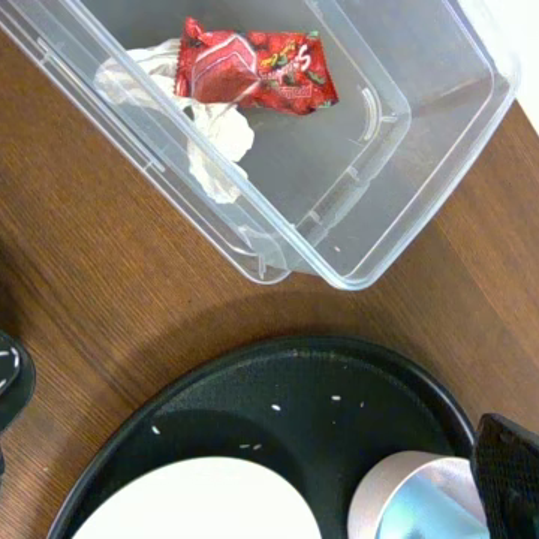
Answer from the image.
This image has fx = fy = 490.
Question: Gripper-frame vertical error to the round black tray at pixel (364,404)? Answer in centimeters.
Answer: 18.4 centimetres down.

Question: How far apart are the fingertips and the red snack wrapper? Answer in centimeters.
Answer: 26.6 centimetres.

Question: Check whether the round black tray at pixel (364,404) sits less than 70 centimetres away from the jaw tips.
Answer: Yes.

